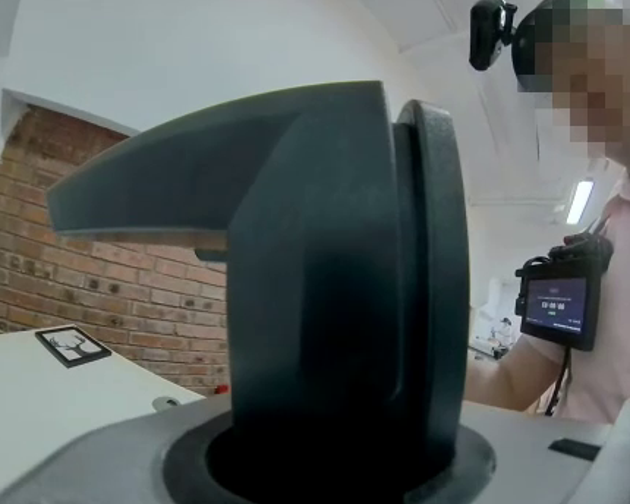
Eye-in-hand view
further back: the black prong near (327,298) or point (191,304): point (191,304)
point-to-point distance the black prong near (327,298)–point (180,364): 1044 mm
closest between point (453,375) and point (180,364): point (453,375)
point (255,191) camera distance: 57 mm
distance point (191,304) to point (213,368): 325 mm
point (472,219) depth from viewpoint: 3132 mm
